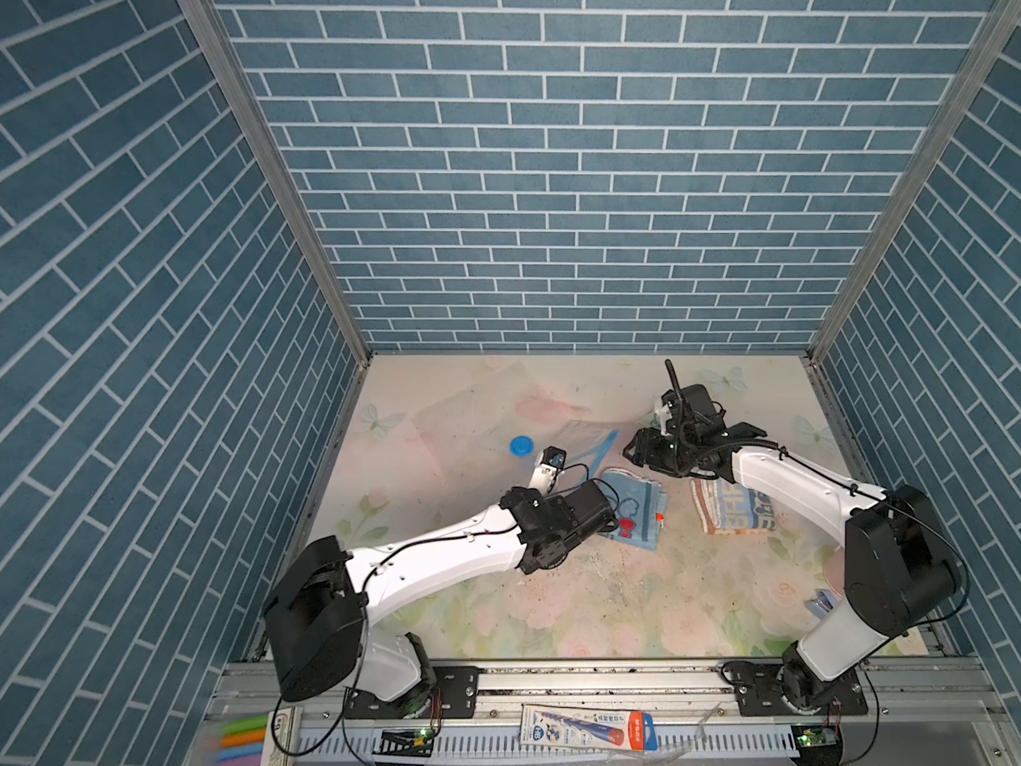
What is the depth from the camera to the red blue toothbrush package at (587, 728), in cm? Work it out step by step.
Opposite edges: (520, 723), (654, 733)
Actual span: about 20.4 cm
Apparent span = sqrt((654 - 520)^2 + (733 - 723)^2) = 134 px
Focal length: about 480 px
Depth = focal length * actual span / apparent span = 480 * 20.4 / 134 = 73.1 cm
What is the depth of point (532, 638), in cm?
81.0
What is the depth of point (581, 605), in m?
0.844
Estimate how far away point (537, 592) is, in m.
0.857
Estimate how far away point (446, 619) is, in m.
0.826
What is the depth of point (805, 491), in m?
0.545
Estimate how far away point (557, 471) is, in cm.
70.0
